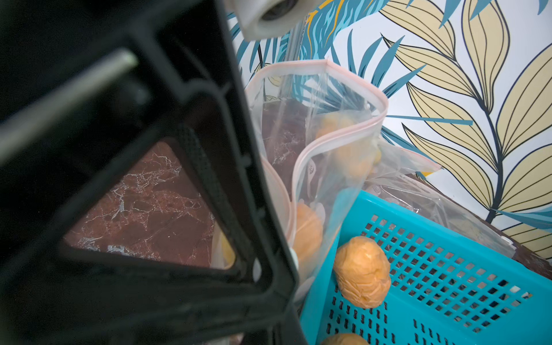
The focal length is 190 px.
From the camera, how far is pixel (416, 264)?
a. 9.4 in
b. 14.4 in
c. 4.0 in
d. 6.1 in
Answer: a. 9.4 in
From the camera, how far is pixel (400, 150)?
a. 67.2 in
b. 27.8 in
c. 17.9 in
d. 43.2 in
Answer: c. 17.9 in
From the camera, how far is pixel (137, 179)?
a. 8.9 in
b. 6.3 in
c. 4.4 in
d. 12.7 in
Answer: d. 12.7 in
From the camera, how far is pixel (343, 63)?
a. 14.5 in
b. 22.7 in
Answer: b. 22.7 in
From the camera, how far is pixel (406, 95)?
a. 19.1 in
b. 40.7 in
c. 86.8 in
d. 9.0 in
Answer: a. 19.1 in
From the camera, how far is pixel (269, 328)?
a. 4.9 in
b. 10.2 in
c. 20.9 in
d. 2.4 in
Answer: d. 2.4 in
